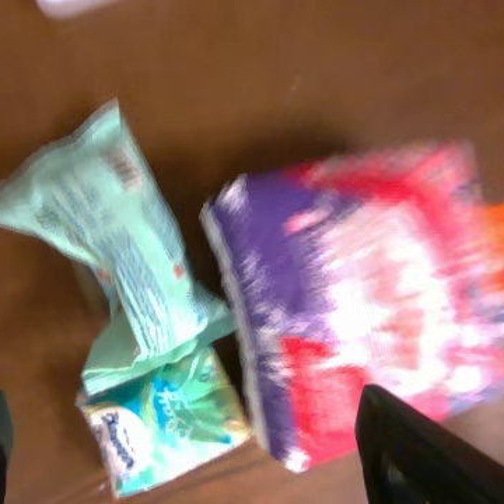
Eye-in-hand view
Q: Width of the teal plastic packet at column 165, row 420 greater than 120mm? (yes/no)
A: no
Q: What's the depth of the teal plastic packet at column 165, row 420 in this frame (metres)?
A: 0.198m
